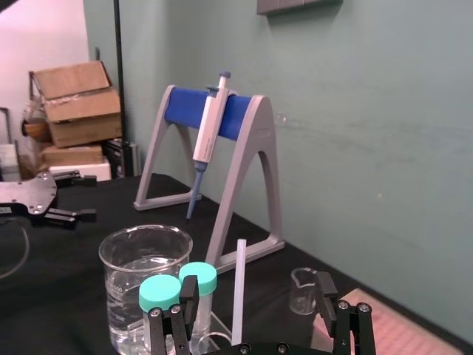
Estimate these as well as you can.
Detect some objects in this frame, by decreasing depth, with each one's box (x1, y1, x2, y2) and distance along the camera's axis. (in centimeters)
- brown cardboard box: [33, 61, 121, 148]; 165.3 cm
- brown cardboard box: [42, 145, 103, 166]; 162.5 cm
- pipette: [186, 72, 231, 223]; 45.1 cm
- blue and gray pipette stand: [134, 85, 285, 273]; 41.6 cm
- small glass beaker: [289, 268, 316, 315]; 38.3 cm
- glass beaker: [99, 225, 193, 355]; 33.0 cm
- tube with turquoise cap: [179, 262, 217, 338]; 26.1 cm
- tube with turquoise cap: [139, 274, 181, 354]; 23.4 cm
- white plastic stick: [231, 239, 246, 345]; 22.0 cm

